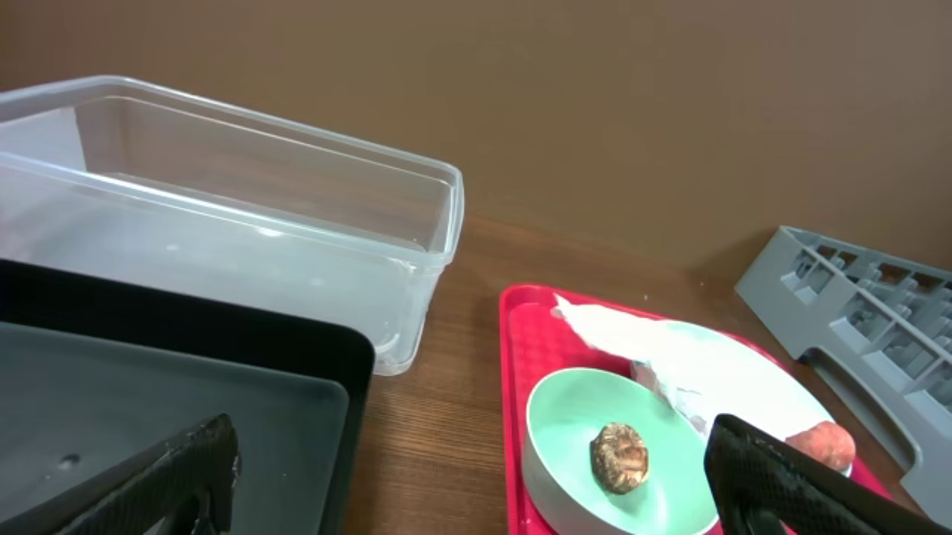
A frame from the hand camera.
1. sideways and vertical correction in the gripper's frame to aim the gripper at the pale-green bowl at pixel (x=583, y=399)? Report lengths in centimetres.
right 7.4 cm; down 15.4 cm
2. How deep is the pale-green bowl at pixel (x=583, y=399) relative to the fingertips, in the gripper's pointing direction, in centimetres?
18.8 cm
